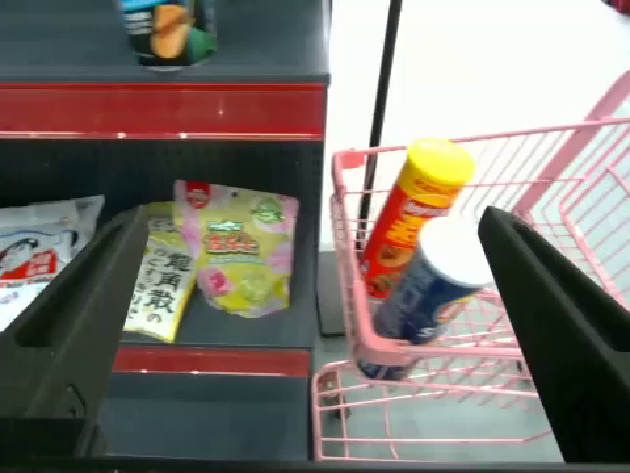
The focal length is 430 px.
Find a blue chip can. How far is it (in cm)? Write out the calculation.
Position in the image: (425, 292)
Edge pixels: (408, 341), (474, 224)
Size in pixels = √((474 - 408)² + (341 - 224)²) = 134 px
True size ≈ 12.2 cm
Depth = focal length × true size / size in pixels = 430 × 12.2 / 134 = 39.1 cm
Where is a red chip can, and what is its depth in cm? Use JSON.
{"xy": [408, 216], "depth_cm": 46.2}
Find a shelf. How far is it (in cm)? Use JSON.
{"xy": [96, 108], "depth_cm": 32.8}
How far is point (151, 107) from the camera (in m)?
0.33
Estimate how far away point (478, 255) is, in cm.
34.2
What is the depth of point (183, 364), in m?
0.65
